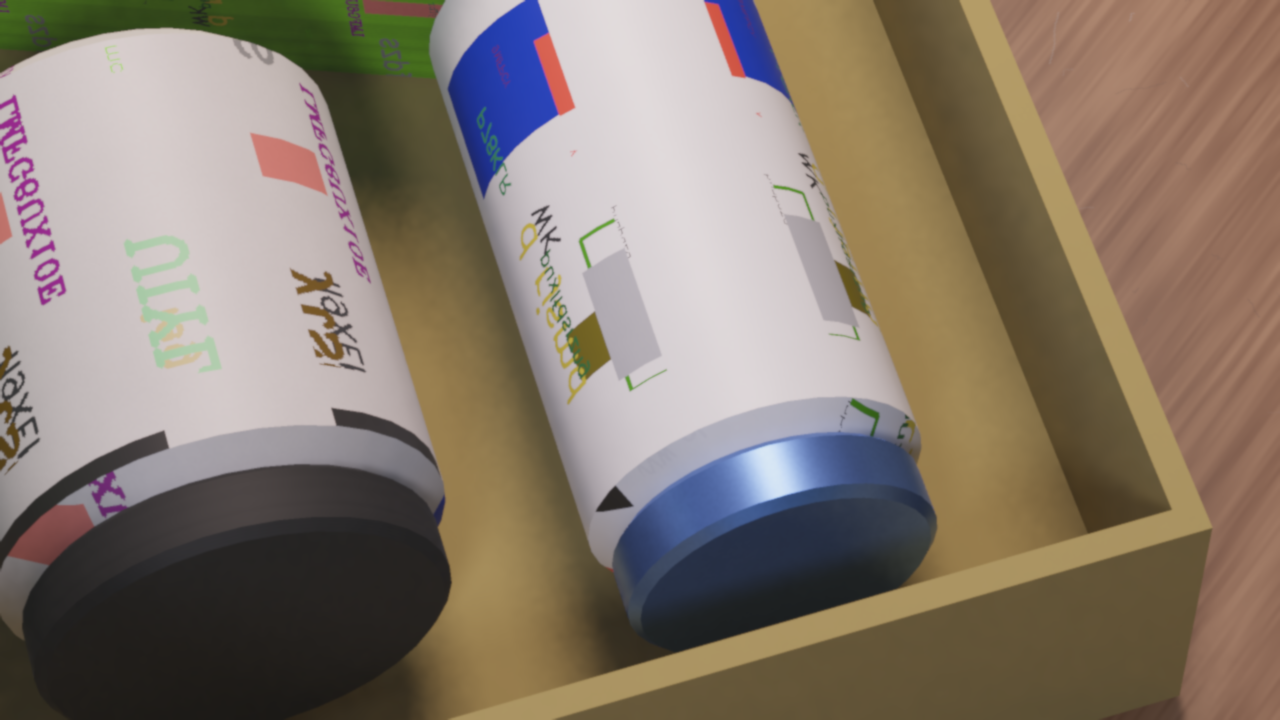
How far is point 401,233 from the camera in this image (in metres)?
0.825

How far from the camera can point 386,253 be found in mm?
822

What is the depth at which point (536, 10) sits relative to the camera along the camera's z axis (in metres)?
0.772

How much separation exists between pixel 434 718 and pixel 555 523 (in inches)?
1.97

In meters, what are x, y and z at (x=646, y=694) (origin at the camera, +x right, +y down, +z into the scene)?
(0.001, 0.061, 0.690)

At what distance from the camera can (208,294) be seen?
71.6cm

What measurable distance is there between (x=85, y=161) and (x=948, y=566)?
0.195m

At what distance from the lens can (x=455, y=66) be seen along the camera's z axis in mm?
787

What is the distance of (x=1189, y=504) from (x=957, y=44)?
0.122 metres

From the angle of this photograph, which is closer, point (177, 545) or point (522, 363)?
point (177, 545)

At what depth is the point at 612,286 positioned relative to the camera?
740mm

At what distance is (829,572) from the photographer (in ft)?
2.440

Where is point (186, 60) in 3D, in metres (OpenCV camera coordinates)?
(-0.090, -0.059, 0.746)

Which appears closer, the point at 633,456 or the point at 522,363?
the point at 633,456

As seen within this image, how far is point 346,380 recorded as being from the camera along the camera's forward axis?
28.29 inches

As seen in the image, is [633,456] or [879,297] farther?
[879,297]

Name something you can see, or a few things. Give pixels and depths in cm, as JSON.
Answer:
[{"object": "jar", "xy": [686, 309], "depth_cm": 73.2}]

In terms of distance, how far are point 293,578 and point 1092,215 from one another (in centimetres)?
21.1
